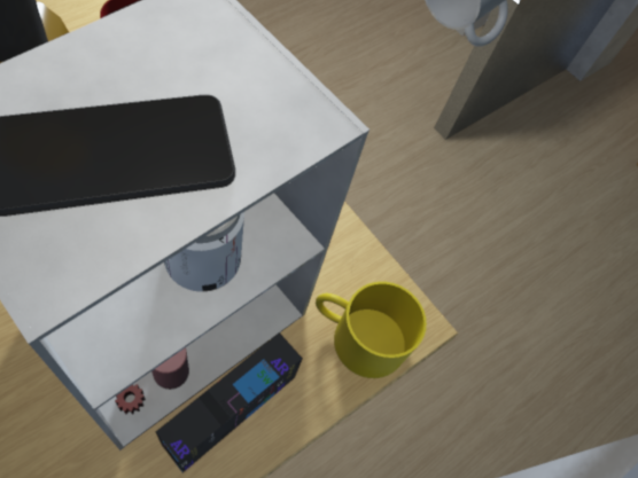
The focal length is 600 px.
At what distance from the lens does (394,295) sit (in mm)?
727

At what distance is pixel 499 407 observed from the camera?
1.606m

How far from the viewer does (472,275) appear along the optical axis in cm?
178.6

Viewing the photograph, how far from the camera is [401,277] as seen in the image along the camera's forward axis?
80.9 centimetres

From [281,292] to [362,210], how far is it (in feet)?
3.602

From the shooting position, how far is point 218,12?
1.584 ft

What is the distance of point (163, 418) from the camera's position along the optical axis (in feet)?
2.215

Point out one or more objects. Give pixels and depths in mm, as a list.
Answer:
- box (228, 402): 617 mm
- mug (376, 327): 766 mm
- phone (104, 154): 393 mm

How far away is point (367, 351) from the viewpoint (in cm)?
66.5

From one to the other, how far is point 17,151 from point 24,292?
0.099 metres

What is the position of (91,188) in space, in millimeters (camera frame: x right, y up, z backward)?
(-146, 32, -379)

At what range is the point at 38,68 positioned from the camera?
1.412 ft

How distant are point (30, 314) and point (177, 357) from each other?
30.6 cm

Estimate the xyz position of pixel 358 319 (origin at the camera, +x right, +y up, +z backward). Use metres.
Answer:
(0.050, -0.102, -0.767)
